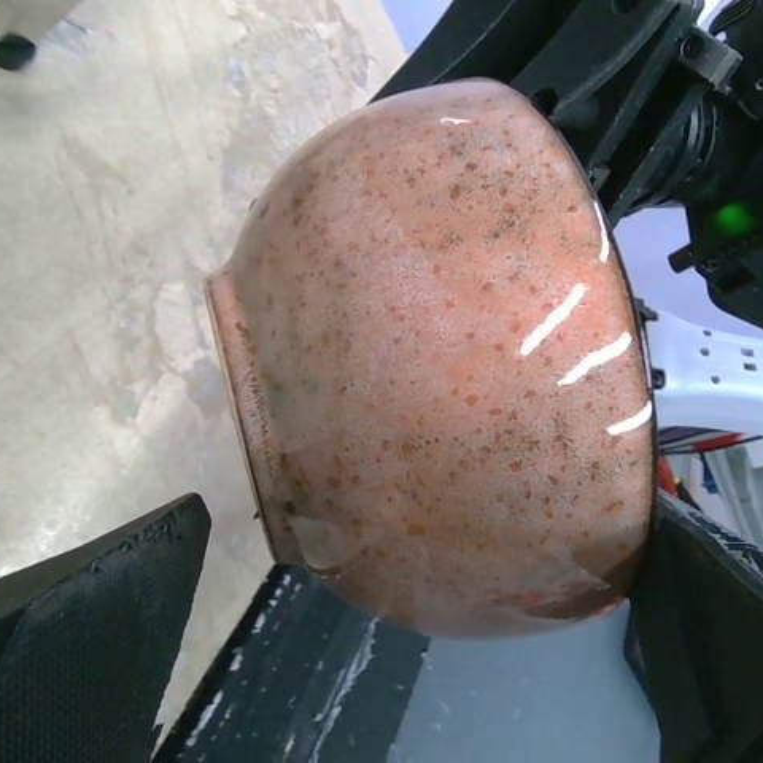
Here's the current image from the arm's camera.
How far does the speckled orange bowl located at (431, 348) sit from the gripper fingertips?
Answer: Around 5.2 cm to the speckled orange bowl located at (431, 348).
